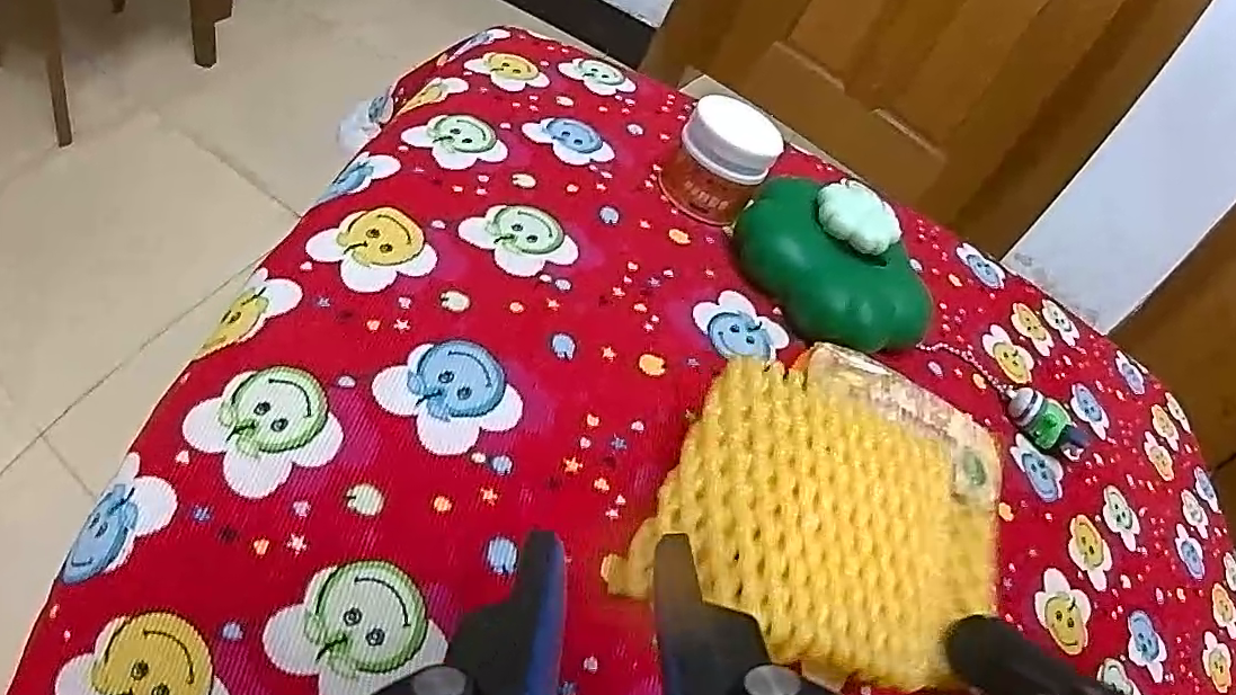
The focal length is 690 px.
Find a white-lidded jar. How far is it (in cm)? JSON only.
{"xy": [729, 146], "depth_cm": 26.0}
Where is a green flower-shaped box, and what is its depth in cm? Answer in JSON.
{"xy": [848, 299], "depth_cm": 25.7}
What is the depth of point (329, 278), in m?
0.194
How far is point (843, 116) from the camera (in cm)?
161.7
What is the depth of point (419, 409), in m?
0.181
